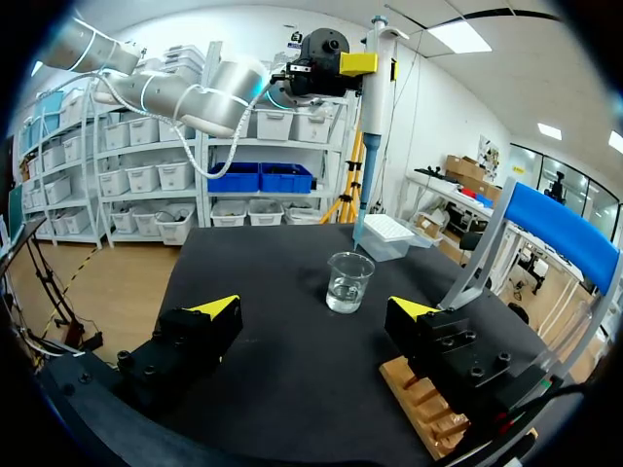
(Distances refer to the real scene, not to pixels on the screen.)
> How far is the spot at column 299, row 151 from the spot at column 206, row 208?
Roughly 1.114 m.
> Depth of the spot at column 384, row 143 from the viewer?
Roughly 2.316 m.
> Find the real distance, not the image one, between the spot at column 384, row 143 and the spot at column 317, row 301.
Roughly 2.461 m.
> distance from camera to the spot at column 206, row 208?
Roughly 1.547 m.
